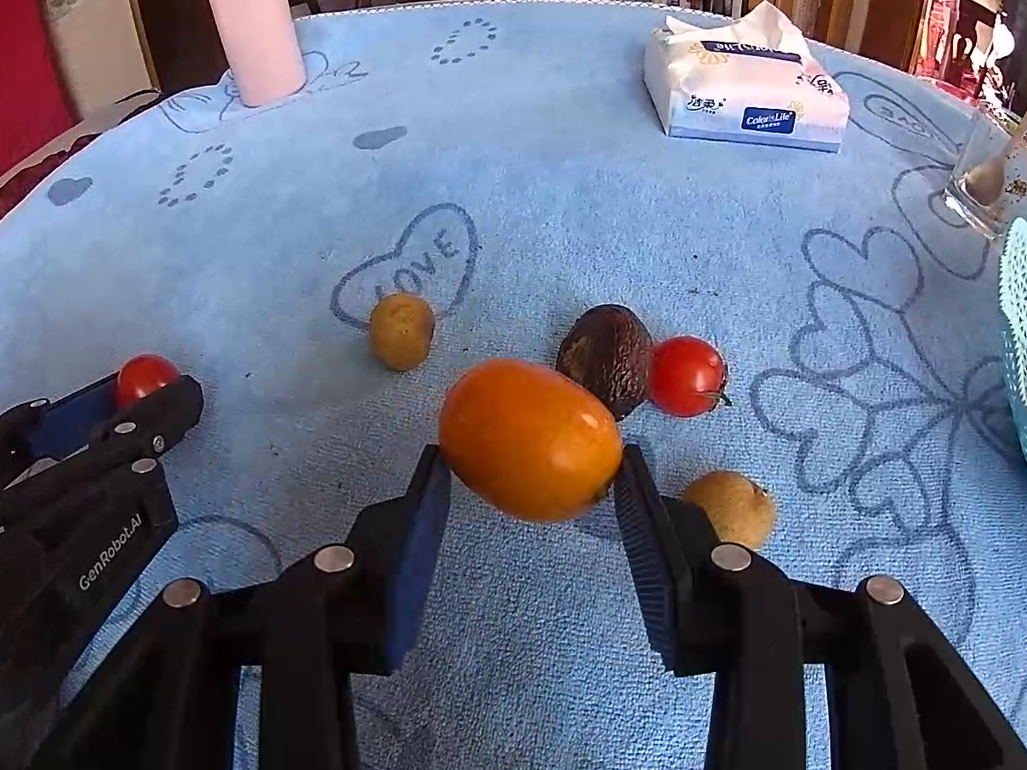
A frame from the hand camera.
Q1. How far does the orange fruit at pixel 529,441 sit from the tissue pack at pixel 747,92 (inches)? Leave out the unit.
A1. 10.6

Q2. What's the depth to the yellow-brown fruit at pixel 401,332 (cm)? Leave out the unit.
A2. 17.9

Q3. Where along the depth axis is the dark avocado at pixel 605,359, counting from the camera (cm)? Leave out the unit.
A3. 15.6

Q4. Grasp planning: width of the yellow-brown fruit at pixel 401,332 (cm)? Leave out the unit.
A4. 2.4

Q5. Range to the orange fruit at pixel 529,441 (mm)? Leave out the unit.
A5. 102

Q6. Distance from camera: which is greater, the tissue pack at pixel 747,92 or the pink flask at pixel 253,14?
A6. pink flask

